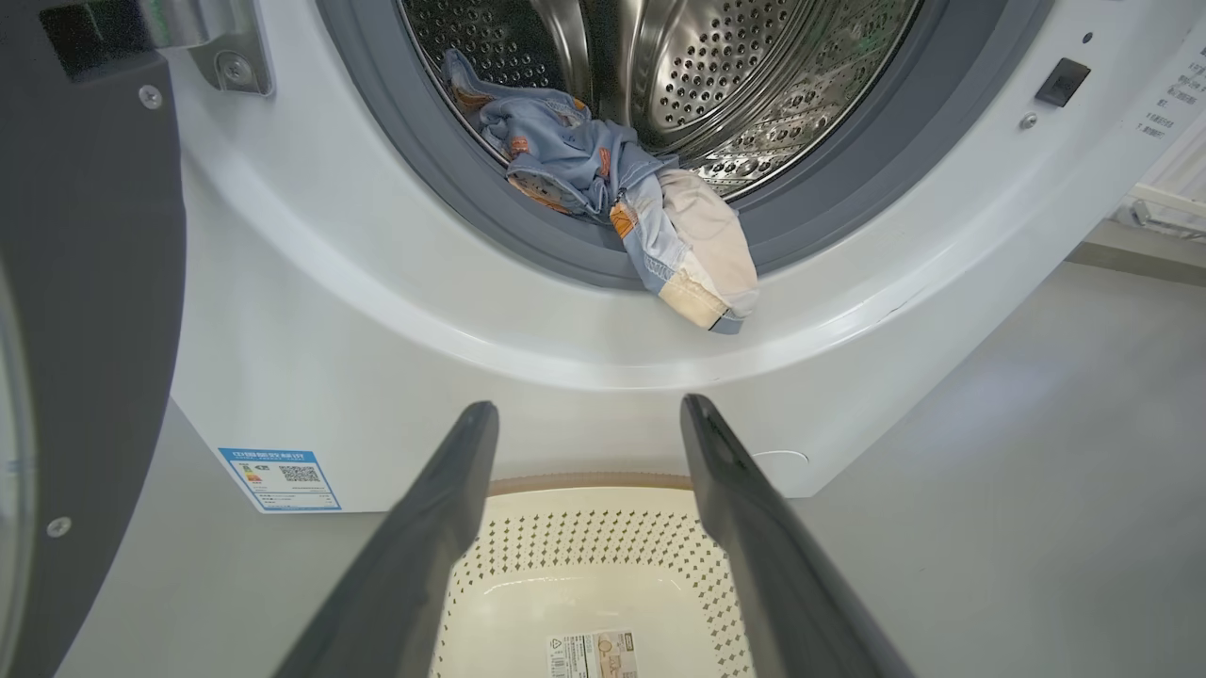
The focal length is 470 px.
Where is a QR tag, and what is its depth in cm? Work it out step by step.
Position in the image: (584, 653)
Edges: (547, 653), (635, 653)
Span in pixels = 635 − 547 = 88 px
Physical span ≈ 7.6 cm
Distance from the camera = focal length × physical span ÷ span in pixels = 470 × 7.6 ÷ 88 = 40.6 cm
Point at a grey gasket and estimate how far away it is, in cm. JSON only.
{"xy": [969, 39], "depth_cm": 22.3}
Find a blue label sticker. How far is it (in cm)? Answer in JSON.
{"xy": [283, 476], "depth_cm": 35.3}
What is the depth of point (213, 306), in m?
0.235
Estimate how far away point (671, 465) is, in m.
0.424
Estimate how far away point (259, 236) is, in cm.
21.3
